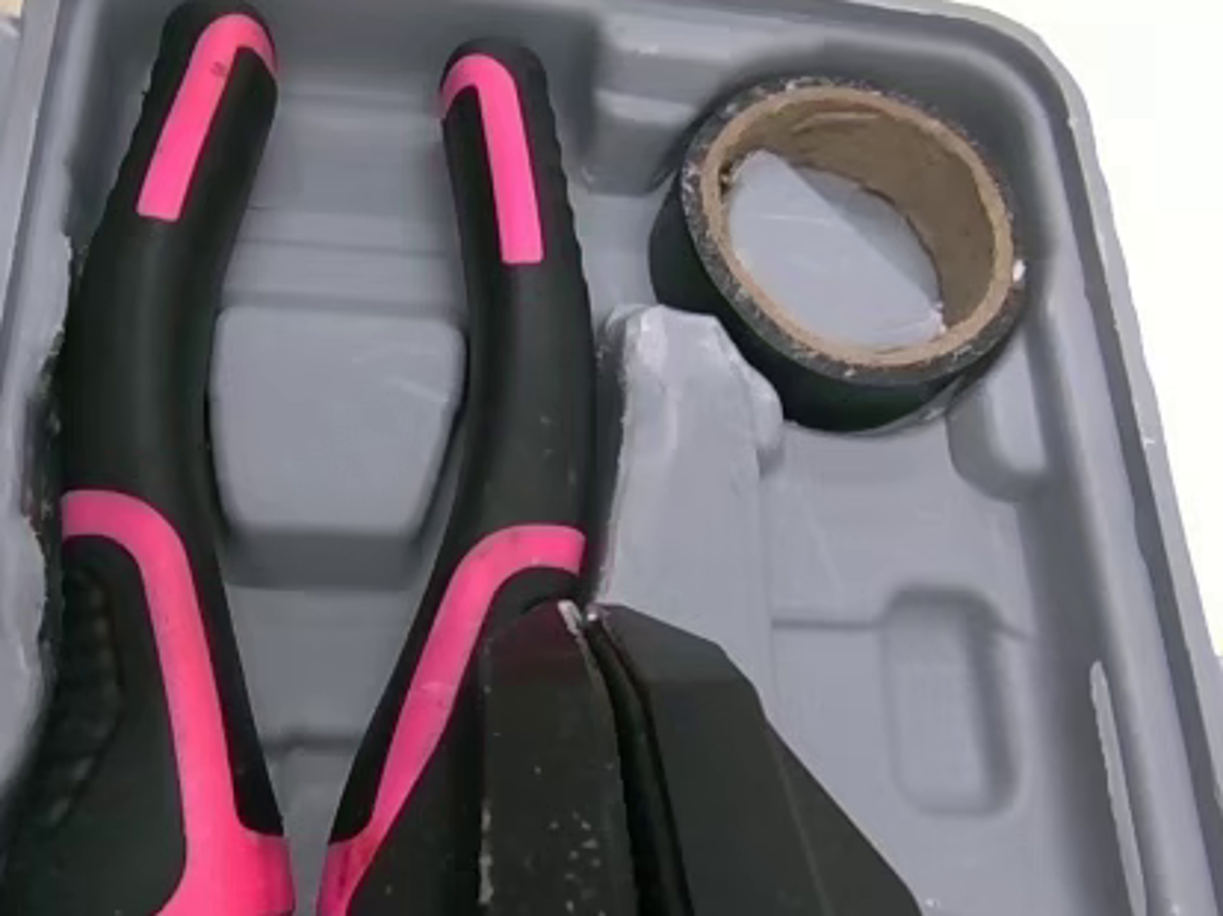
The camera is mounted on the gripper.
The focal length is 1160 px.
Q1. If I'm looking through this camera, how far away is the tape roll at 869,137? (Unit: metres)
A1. 0.136

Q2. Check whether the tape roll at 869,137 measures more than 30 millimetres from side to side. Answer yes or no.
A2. Yes

